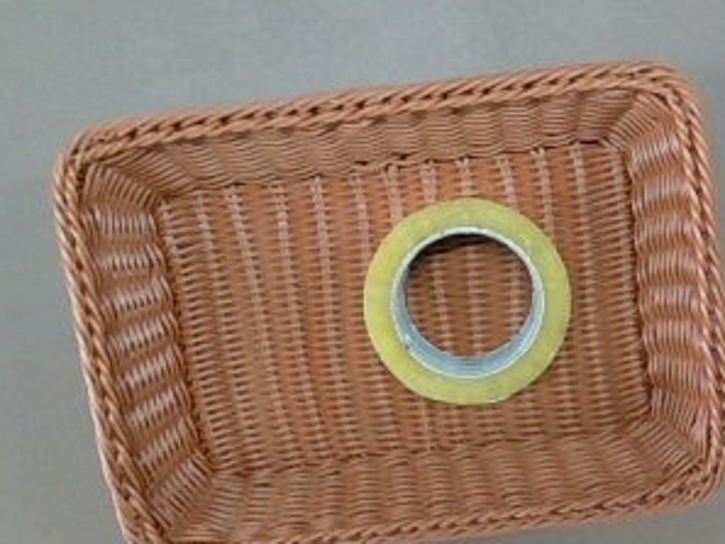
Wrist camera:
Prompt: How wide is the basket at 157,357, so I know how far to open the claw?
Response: That'd be about 24.2 cm.

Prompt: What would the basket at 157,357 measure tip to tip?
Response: About 34.0 cm.

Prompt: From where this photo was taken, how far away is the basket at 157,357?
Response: Close to 54.0 cm.

